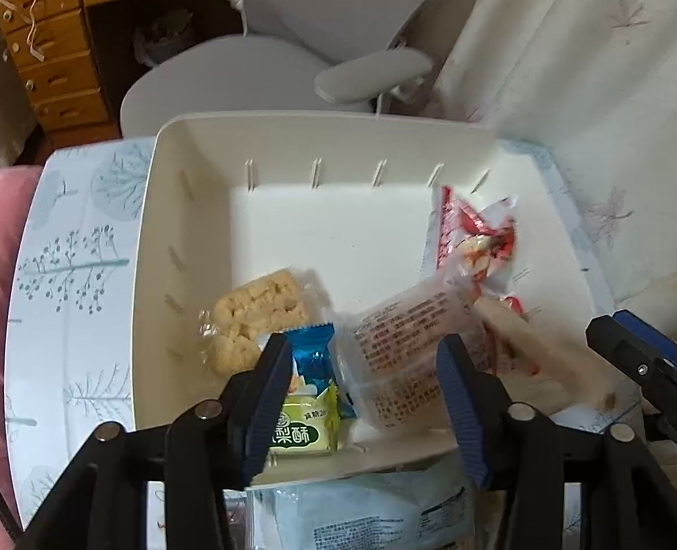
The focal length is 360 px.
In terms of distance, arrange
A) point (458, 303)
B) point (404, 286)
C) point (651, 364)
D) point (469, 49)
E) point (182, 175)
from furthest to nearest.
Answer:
point (469, 49)
point (404, 286)
point (182, 175)
point (458, 303)
point (651, 364)

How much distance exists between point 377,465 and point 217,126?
0.819 ft

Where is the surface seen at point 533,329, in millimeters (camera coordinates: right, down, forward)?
(138, 40, 224)

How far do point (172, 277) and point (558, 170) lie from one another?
0.491 meters

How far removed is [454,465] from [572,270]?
0.177 m

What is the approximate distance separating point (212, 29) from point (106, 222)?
4.275 feet

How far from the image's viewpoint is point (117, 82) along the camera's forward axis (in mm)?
946

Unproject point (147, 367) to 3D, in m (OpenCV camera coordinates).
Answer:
(-0.107, 0.052, 0.174)

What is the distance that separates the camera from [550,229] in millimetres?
265

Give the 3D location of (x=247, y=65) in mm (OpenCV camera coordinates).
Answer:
(-203, -444, 652)

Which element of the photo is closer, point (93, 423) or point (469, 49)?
point (93, 423)

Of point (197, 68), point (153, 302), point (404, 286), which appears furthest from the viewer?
point (197, 68)

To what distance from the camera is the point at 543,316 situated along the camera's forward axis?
27.9 cm

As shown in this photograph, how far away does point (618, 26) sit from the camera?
225mm

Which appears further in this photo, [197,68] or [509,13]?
[197,68]

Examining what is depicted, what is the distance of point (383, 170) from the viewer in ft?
1.053

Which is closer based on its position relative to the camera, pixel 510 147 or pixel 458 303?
pixel 458 303

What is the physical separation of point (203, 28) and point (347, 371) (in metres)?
1.490

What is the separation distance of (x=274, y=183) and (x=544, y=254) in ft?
0.823

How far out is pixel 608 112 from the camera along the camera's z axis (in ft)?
1.038

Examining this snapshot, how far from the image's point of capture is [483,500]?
0.692ft

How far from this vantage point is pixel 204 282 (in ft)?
0.892

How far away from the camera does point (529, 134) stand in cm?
42.1
